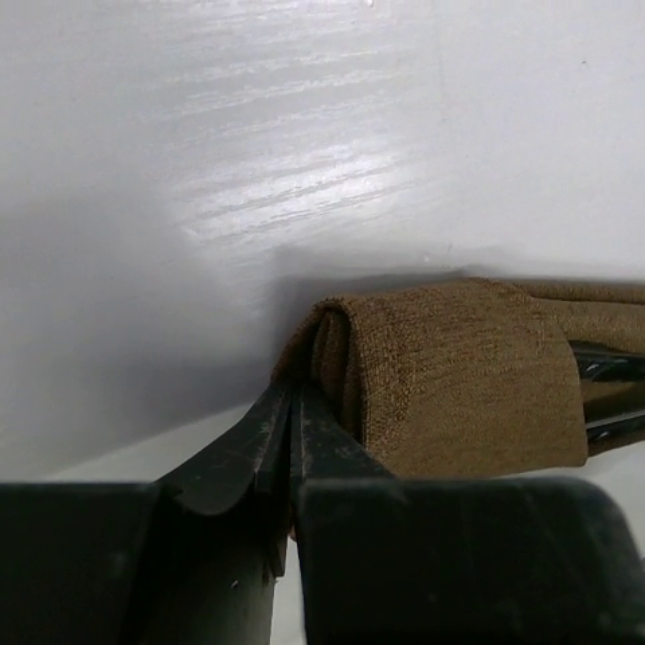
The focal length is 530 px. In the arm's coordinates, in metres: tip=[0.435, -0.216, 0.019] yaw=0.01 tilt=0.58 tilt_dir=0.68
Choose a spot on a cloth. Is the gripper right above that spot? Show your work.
Cloth: pixel (452, 376)
Where the gripper would land: (286, 378)
Error right in the image ≈ 0.036 m
Error up in the image ≈ 0.007 m
Image right, in the arm's axes = (cos(yaw), sin(yaw)) = (cos(0.01), sin(0.01)) = (1.000, 0.010)
Image up, in the arm's axes = (-sin(yaw), cos(yaw)) = (-0.010, 1.000)
Move = error right · image right + error up · image up = 0.036 · (1.000, 0.010) + 0.007 · (-0.010, 1.000) = (0.036, 0.007) m
Goal = tip + move = (0.435, -0.216) + (0.036, 0.007) = (0.471, -0.209) m
Distance to move = √(0.036² + 0.007²) = 0.037 m
Lined up (within 0.02 m)? 0.037 ≥ 0.02, so no
